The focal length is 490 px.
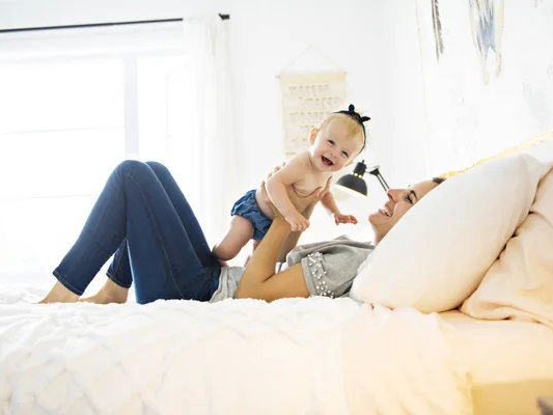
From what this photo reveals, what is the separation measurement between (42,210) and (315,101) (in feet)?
7.77

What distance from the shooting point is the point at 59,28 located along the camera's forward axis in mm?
3846

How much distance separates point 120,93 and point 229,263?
1.80 meters

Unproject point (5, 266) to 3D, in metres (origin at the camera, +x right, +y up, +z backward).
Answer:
(-2.14, -0.46, -3.84)

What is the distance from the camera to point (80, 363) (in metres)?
0.83

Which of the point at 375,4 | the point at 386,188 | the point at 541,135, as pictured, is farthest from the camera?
the point at 375,4

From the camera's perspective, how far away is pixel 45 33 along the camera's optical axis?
3.86 m

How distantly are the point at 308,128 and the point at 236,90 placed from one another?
2.10 feet

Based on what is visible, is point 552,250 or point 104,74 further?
point 104,74

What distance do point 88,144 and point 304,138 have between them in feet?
5.84

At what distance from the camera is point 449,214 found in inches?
40.4

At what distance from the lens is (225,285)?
57.2 inches

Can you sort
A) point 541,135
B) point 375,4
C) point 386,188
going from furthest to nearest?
point 375,4 > point 386,188 > point 541,135

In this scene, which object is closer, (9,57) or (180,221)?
(180,221)

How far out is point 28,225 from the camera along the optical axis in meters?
3.95

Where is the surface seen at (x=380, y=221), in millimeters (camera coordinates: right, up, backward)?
(321, -43, -1525)

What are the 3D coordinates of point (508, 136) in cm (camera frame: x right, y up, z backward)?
(82, 25, -175)

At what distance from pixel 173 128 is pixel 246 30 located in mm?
942

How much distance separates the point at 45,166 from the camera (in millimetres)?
4013

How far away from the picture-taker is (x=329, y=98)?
3.70m

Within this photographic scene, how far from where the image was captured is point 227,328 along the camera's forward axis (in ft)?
2.97

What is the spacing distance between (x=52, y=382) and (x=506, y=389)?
0.74m

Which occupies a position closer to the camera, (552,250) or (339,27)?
(552,250)
